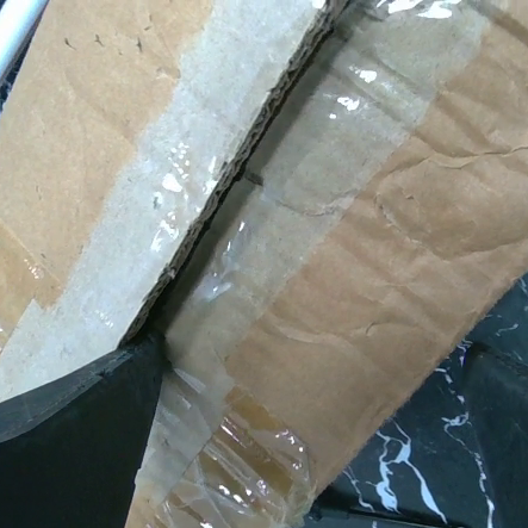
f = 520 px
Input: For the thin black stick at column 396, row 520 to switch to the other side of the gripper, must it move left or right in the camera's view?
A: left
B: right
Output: A
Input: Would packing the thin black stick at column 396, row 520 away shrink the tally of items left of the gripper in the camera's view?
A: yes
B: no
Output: B
